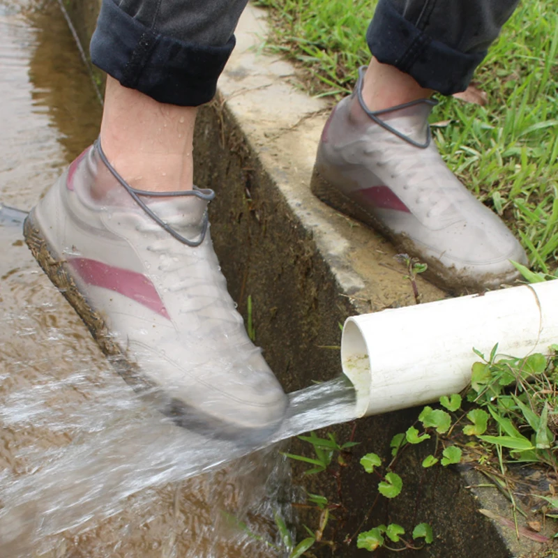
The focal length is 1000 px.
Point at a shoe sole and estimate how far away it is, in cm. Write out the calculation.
Pixel: (117, 353)
Edges: (23, 232), (253, 443)
Apparent span = √((253 − 23)² + (443 − 232)²) = 312 px
Real span ≈ 24.7 cm
Depth = focal length × real span ÷ apparent span = 1000 × 24.7 ÷ 312 = 79.2 cm
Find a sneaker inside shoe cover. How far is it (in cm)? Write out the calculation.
Pixel: (154, 298)
Edges: (62, 176), (261, 436)
Apparent span = √((261 − 62)² + (436 − 176)²) = 327 px
Real span ≈ 26.1 cm
Depth = focal length × real span ÷ apparent span = 1000 × 26.1 ÷ 327 = 79.8 cm
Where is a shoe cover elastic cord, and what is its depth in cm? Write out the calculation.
Pixel: (144, 206)
Edges: (95, 146), (206, 230)
Apparent span = √((206 − 95)² + (230 − 146)²) = 139 px
Real span ≈ 11.2 cm
Depth = focal length × real span ÷ apparent span = 1000 × 11.2 ÷ 139 = 80.6 cm
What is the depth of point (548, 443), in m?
0.691
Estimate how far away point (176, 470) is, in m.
0.836
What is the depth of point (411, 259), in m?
0.879
